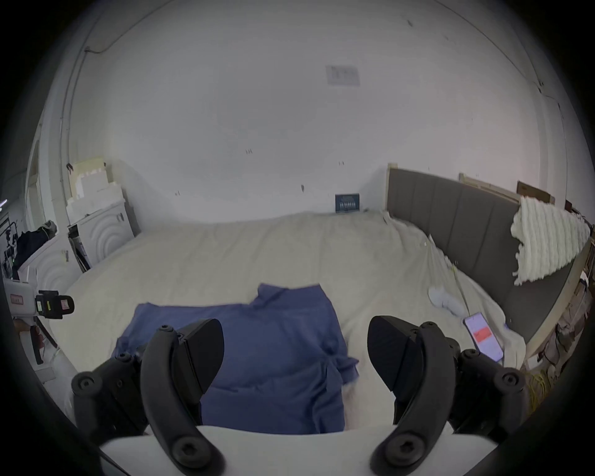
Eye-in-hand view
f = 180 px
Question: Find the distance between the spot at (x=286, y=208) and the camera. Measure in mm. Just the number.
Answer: 1215

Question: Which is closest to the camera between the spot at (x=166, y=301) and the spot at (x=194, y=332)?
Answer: spot at (x=194, y=332)

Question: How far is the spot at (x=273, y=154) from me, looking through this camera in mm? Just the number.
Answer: 1064

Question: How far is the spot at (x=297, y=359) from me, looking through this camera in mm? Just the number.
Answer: 314

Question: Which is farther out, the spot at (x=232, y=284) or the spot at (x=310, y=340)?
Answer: spot at (x=232, y=284)

